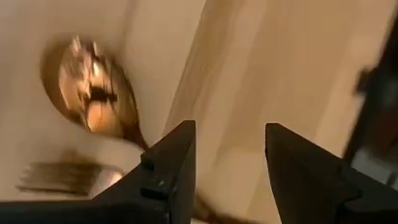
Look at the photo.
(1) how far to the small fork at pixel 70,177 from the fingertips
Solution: 5.1 in
